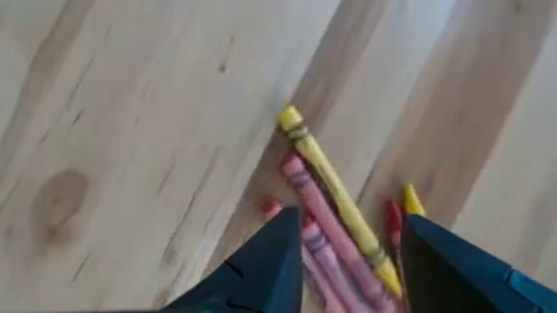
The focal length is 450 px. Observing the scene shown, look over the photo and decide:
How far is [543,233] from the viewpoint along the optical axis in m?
0.190

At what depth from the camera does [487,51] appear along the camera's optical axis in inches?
7.32

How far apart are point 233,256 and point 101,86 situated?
0.133 meters

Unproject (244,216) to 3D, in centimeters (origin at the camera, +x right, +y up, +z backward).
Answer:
(-1.4, -2.5, -19.0)

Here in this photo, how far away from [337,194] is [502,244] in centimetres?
7.7

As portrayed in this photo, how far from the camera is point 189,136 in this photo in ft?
0.618

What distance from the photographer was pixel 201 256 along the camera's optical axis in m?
0.191

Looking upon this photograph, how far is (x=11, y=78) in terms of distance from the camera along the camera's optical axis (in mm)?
187

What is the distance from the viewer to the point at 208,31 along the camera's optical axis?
186 mm

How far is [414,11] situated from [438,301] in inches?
5.52

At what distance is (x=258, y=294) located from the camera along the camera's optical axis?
0.066 m

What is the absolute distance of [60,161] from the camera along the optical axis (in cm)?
18.9

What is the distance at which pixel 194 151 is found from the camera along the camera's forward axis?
0.619ft

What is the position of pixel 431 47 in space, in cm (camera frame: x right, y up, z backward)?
(6.5, 4.6, -18.6)

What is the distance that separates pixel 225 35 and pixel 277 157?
2.14 inches

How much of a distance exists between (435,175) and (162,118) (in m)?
0.117

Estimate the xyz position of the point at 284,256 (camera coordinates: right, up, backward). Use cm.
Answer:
(0.1, -1.7, -7.9)

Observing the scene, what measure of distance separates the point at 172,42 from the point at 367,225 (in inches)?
4.36
